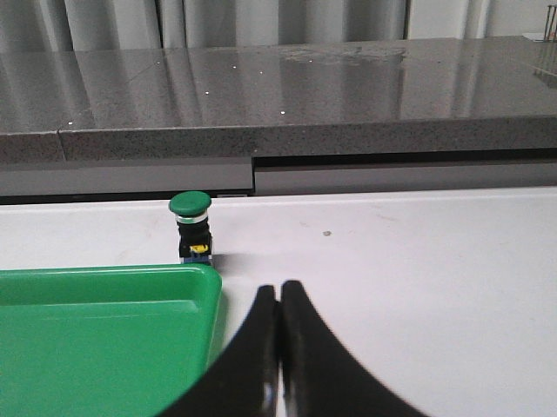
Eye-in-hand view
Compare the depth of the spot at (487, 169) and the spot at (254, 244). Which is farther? spot at (487, 169)
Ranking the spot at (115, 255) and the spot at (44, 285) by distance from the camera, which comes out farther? spot at (115, 255)
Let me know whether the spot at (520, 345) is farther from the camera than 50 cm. No.
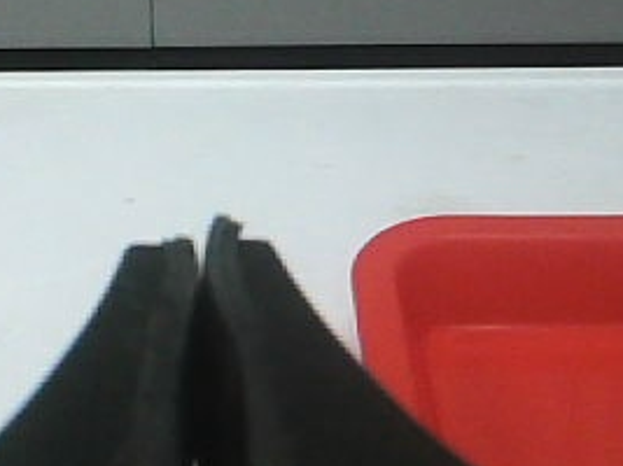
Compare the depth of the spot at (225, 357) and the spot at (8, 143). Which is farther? spot at (8, 143)
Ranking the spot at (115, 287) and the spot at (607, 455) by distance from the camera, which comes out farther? spot at (607, 455)
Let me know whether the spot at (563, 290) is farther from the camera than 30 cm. Yes.
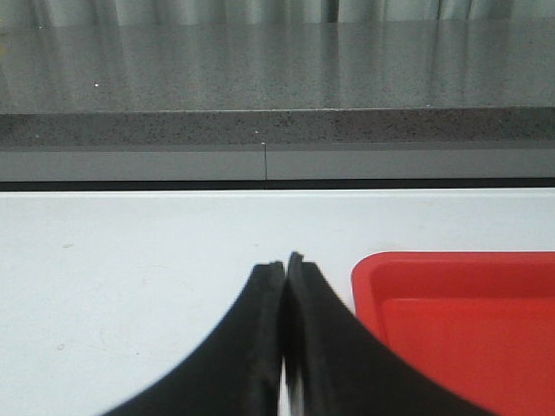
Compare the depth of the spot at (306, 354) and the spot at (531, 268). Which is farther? spot at (531, 268)
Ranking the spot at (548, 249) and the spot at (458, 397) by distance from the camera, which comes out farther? spot at (548, 249)
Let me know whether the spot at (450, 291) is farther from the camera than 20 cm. Yes.
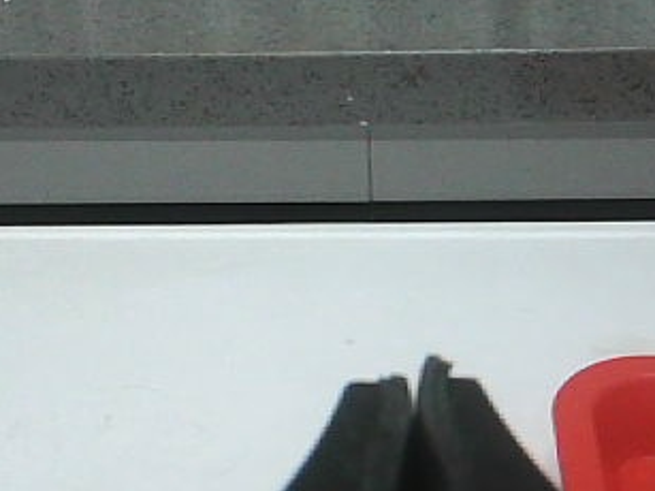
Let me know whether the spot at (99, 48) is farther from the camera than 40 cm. Yes.
